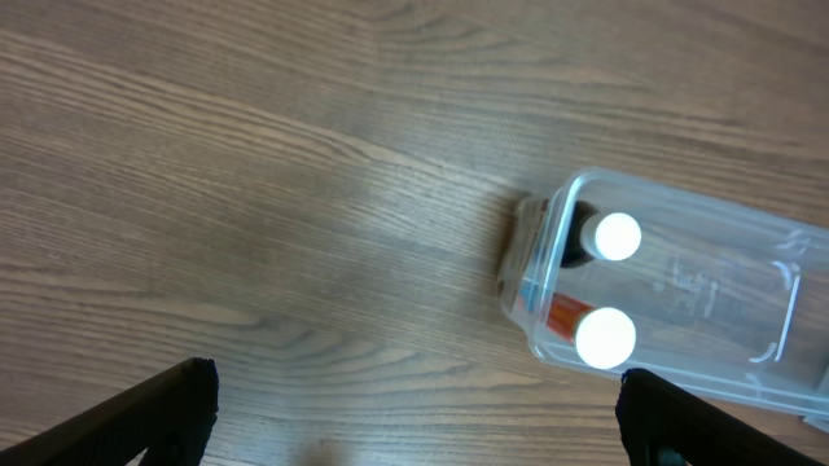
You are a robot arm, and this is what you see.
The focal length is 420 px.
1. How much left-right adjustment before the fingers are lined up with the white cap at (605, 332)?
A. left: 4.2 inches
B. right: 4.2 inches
B. right: 4.2 inches
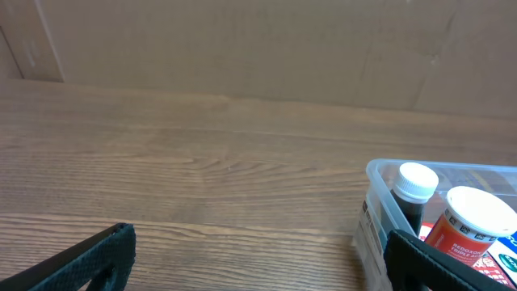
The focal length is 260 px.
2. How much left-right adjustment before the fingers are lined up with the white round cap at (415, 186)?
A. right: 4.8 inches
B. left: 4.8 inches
A. right: 4.8 inches
